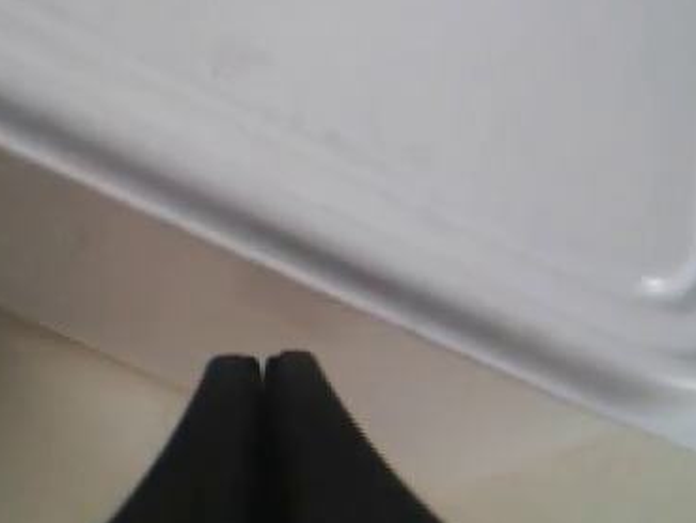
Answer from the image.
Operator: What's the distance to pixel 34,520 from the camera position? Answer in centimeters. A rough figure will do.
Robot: Maybe 15 cm.
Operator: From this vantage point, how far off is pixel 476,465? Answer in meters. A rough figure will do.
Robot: 0.19 m from the camera.
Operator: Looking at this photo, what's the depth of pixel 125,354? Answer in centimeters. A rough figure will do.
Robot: I'd say 17 cm.
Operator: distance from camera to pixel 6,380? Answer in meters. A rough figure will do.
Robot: It's roughly 0.16 m from the lens.
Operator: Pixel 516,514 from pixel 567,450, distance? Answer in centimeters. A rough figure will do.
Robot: About 2 cm.
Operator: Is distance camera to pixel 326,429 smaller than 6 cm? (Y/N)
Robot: N.
